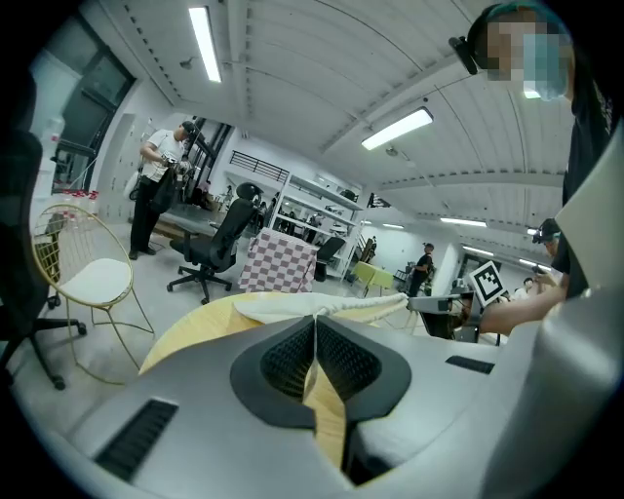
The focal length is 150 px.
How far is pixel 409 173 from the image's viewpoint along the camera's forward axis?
2783 millimetres

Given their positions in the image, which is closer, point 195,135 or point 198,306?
point 198,306

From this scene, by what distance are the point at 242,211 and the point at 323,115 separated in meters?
2.337

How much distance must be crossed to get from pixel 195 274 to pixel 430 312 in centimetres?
171.0

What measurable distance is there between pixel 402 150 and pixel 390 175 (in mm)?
1087

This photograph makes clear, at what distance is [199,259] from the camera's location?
103.6 cm

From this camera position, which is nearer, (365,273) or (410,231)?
(365,273)

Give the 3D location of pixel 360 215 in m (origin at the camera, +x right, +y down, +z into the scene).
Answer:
(1.214, -0.751, 3.642)

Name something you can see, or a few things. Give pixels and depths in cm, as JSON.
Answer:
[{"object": "checkered board", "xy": [281, 263], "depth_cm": 146.6}]

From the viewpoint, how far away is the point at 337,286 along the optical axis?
3.136m

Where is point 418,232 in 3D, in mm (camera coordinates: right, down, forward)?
(3933, -469, 4783)

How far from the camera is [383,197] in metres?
4.105

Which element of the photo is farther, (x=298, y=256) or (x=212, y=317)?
(x=298, y=256)

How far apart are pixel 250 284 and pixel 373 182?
13.070 feet

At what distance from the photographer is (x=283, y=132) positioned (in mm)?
2916

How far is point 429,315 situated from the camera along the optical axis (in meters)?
0.243

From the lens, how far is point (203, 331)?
0.629ft

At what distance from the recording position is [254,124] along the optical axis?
2615 millimetres
